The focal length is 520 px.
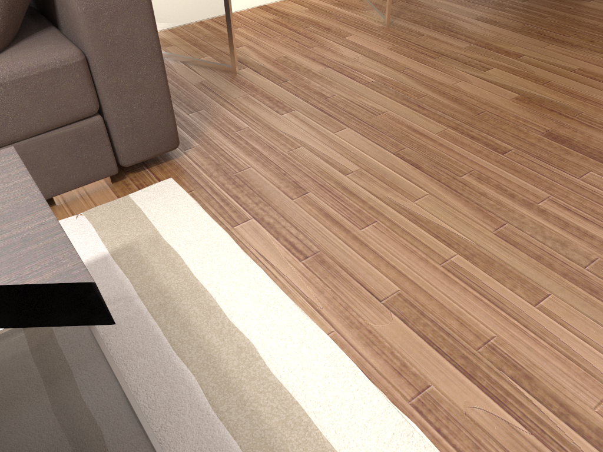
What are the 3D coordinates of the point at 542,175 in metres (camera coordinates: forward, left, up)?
(2.04, -0.94, 0.20)

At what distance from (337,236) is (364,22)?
2.13 m

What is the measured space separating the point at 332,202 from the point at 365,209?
13 cm

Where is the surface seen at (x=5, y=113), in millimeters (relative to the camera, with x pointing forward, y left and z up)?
(1660, 940, 358)

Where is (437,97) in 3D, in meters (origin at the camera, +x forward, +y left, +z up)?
(2.56, -0.67, 0.63)

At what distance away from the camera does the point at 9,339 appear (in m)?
1.14

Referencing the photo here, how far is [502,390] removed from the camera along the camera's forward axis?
1320mm

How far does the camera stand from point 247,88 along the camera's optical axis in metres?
2.69

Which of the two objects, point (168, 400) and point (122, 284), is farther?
point (122, 284)

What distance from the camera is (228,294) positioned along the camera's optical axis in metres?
1.58

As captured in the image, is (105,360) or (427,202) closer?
(105,360)

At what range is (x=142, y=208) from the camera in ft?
6.34

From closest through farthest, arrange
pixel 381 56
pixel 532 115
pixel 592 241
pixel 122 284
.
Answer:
pixel 122 284
pixel 592 241
pixel 532 115
pixel 381 56

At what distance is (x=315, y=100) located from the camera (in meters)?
2.57

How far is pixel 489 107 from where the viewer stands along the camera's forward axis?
2.46 metres

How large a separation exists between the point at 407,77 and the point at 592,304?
5.28ft

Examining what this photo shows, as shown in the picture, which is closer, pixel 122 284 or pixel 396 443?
pixel 396 443

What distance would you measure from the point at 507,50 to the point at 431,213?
1.63m

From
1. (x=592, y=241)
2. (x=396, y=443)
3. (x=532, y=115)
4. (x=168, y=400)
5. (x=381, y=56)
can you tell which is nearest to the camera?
(x=396, y=443)

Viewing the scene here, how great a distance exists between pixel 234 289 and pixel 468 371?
2.32 ft

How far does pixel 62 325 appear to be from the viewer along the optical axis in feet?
2.85

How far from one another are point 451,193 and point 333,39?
163 centimetres

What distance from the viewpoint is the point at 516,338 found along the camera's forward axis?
4.73 ft
